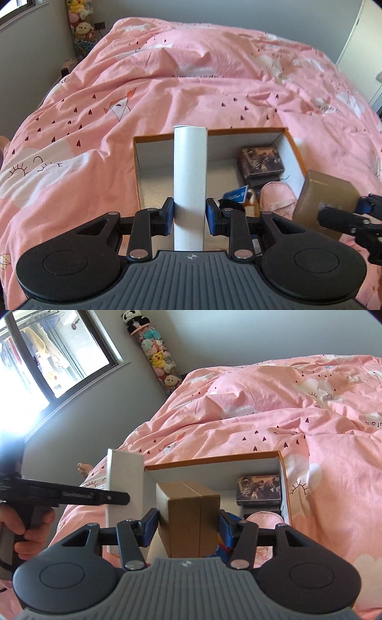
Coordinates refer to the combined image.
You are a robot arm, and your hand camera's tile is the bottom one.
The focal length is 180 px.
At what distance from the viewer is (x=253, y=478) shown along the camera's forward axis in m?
0.344

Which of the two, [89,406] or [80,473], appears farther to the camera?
[89,406]

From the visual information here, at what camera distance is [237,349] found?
4.945 feet

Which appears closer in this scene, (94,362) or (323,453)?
(323,453)

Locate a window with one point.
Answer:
[48, 353]

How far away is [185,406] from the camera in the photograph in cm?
69.9

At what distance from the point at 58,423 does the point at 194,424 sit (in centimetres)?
114.4

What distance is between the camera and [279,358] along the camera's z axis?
1.375 m

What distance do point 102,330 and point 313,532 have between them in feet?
7.377

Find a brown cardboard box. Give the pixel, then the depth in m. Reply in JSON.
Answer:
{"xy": [188, 515], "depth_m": 0.115}

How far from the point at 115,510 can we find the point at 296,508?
33.4cm

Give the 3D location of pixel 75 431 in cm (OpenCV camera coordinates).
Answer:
(-92.0, -32.6, 123.7)

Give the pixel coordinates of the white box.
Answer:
[124,481]

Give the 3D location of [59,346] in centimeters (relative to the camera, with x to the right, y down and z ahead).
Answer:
(-164.3, -159.5, 140.3)

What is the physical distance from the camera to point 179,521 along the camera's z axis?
11.5 cm

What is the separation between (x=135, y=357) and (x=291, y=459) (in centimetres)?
202.1

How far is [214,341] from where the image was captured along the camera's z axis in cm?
153.4

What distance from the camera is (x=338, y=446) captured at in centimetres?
25.9

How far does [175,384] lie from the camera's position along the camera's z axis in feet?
6.419

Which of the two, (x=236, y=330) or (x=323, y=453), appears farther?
(x=236, y=330)
